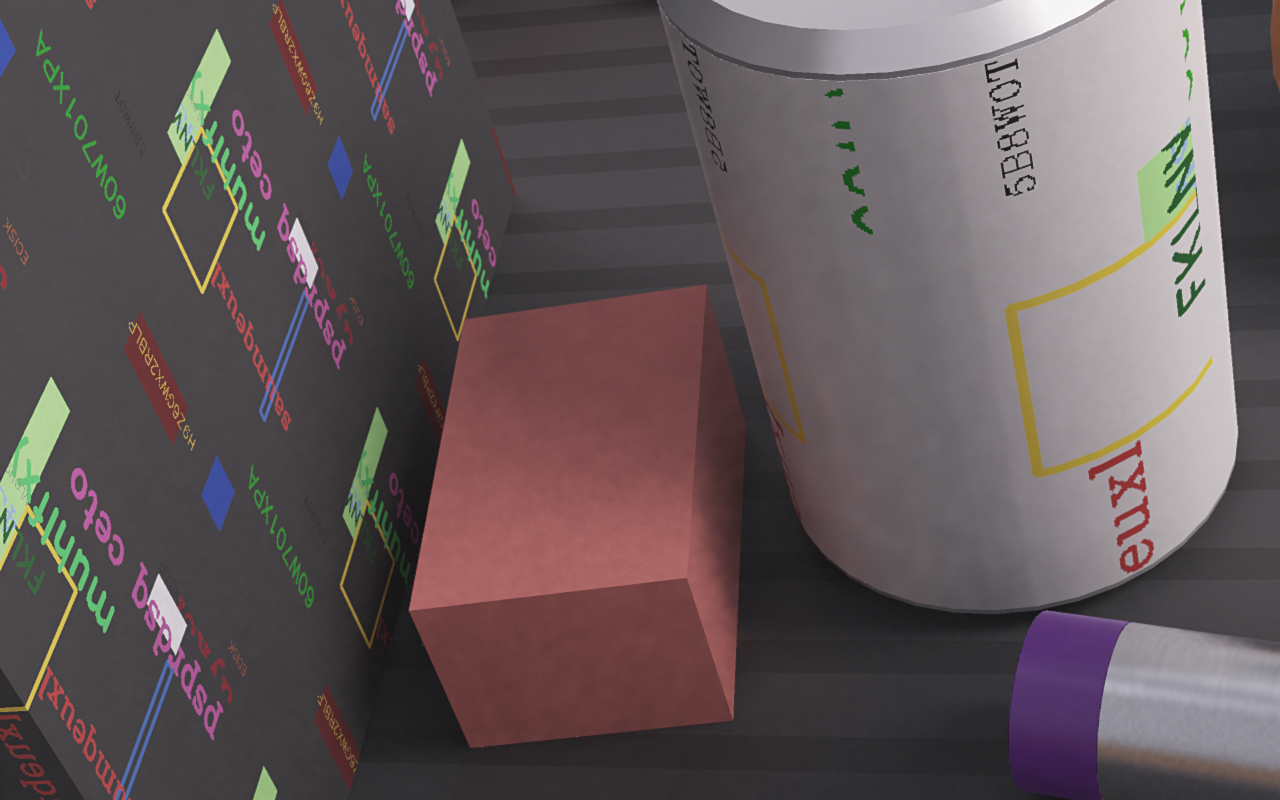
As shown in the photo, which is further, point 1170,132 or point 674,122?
point 674,122

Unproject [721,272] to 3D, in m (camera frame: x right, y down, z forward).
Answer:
(0.016, -0.025, 0.434)

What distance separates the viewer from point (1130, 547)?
0.341 meters

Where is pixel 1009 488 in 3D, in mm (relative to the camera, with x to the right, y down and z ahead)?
(54, 13, 329)

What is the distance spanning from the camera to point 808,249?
12.15 inches

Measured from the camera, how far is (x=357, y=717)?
1.187 feet

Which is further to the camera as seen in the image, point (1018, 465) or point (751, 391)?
point (751, 391)

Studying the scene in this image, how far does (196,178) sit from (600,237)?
0.464 feet

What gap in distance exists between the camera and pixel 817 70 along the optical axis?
28.5 cm

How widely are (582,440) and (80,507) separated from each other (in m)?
0.097

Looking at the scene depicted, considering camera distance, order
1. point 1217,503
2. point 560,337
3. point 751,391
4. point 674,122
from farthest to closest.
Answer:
1. point 674,122
2. point 751,391
3. point 560,337
4. point 1217,503

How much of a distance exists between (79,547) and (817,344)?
10.8 centimetres

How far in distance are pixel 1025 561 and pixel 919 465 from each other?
0.025m

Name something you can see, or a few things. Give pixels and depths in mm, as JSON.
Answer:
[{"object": "block", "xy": [586, 522], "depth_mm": 342}]

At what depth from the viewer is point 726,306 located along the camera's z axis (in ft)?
1.396

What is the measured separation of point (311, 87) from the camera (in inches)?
14.40

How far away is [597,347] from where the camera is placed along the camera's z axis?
373 millimetres

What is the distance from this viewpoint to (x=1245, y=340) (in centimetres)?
38.5
